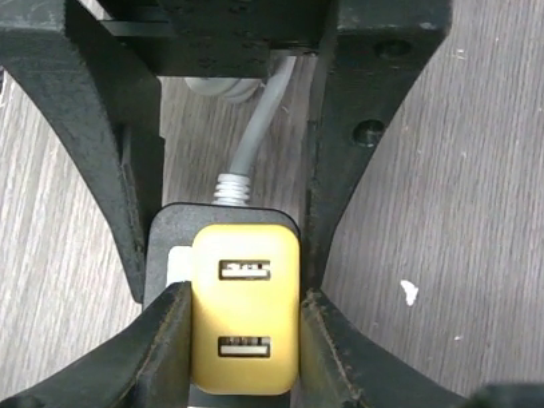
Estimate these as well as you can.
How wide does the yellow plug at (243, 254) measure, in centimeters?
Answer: About 2.4 centimeters
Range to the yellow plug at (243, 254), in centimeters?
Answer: About 13.6 centimeters
